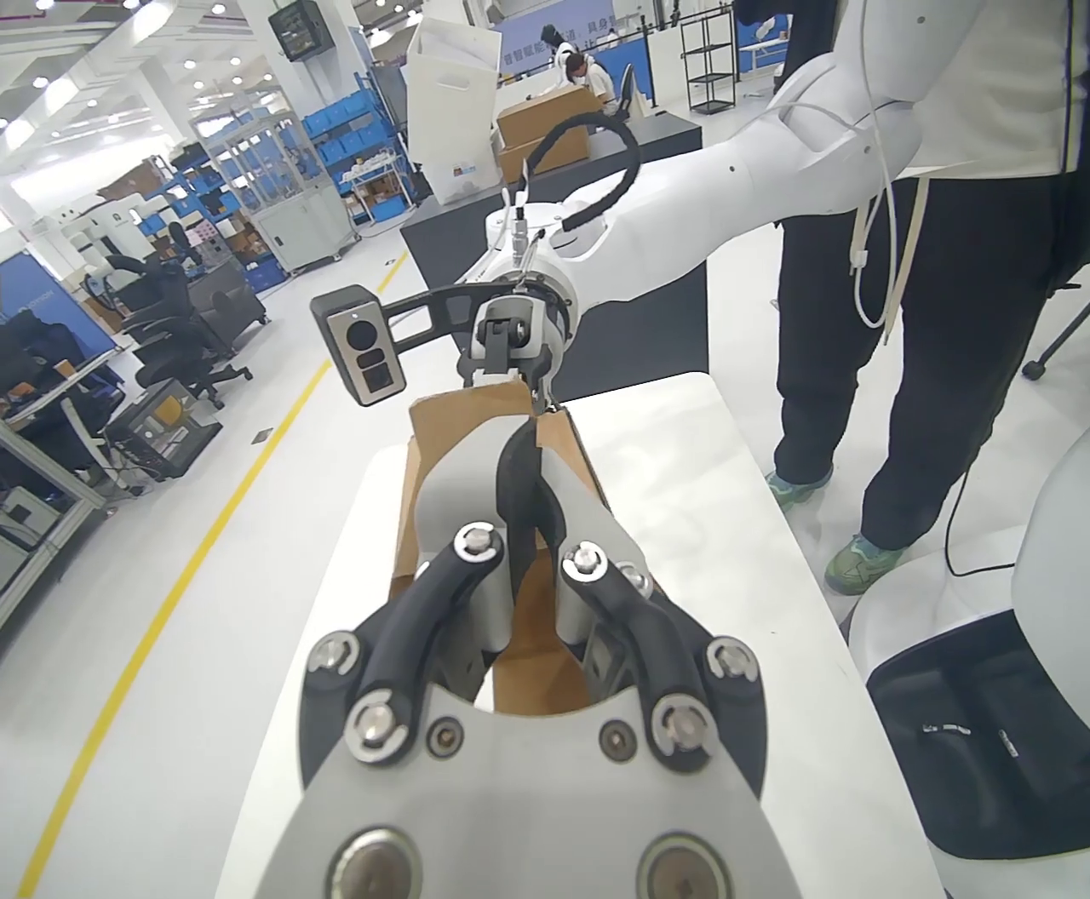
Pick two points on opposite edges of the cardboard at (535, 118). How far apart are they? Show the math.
True size ≈ 22.8 cm
Edges: (500, 131), (596, 97)
Size in the image = √((596 - 500)² + (131 - 97)²) = 102 px
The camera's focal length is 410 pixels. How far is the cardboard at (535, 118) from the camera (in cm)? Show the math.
Depth = focal length · true size / size in the image = 410 · 22.8 / 102 = 91.6 cm
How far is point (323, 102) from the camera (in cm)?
554.6
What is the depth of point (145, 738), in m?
1.216
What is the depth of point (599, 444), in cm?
58.1
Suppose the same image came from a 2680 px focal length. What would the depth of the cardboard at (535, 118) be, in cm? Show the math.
Depth = focal length · true size / size in the image = 2680 · 22.8 / 102 = 599.1 cm
